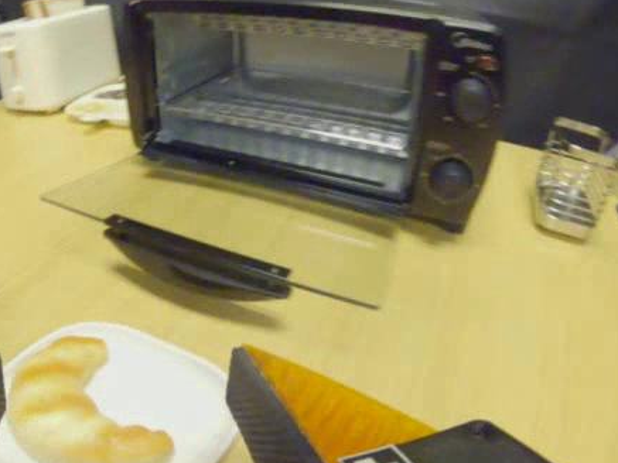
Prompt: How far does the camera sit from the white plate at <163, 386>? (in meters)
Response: Looks like 0.232 meters.

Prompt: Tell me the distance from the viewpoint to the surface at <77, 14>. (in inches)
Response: Approximately 21.3 inches.

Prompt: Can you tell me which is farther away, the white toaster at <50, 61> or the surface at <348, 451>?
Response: The white toaster at <50, 61>.

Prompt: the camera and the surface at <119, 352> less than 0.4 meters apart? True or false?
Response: true

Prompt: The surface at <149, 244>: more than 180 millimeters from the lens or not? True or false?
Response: true

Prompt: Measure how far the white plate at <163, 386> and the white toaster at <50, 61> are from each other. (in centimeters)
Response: The distance is about 54.3 centimeters.

